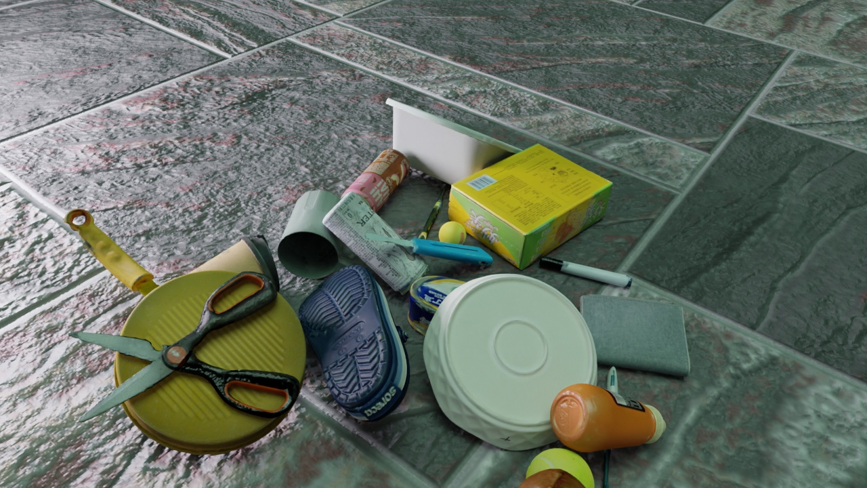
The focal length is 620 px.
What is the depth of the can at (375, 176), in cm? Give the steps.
Edges: (389, 148), (343, 197)
Actual span across the view: about 10.6 cm
Apparent span = sqrt((389 - 343)^2 + (197 - 148)^2) = 67 px
Distance = focal length * actual span / apparent span = 620 * 10.6 / 67 = 98.1 cm
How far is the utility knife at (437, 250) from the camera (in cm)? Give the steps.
Edges: (368, 239), (493, 258)
Actual span across the view: about 16.8 cm
Apparent span = sqrt((493 - 368)^2 + (258 - 239)^2) = 126 px
Distance = focal length * actual span / apparent span = 620 * 16.8 / 126 = 82.7 cm
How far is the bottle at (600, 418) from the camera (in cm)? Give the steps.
Edges: (553, 400), (658, 439)
Actual span across the view: about 11.6 cm
Apparent span = sqrt((658 - 553)^2 + (439 - 400)^2) = 112 px
Distance = focal length * actual span / apparent span = 620 * 11.6 / 112 = 64.2 cm
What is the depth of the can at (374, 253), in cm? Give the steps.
Edges: (336, 203), (414, 281)
Actual span across the view: about 14.6 cm
Apparent span = sqrt((414 - 336)^2 + (281 - 203)^2) = 110 px
Distance = focal length * actual span / apparent span = 620 * 14.6 / 110 = 82.3 cm
